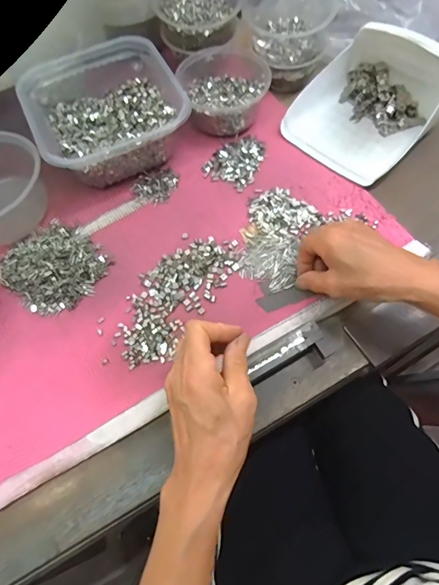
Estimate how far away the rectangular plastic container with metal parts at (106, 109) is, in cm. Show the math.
Opposite edges: (35, 143), (181, 87)
True size ≈ 19.3 cm
Size in the image = sqrt((181 - 35)^2 + (143 - 87)^2) = 156 px
Focal length ≈ 390 px
Depth = focal length * true size / size in the image = 390 * 19.3 / 156 = 48.2 cm
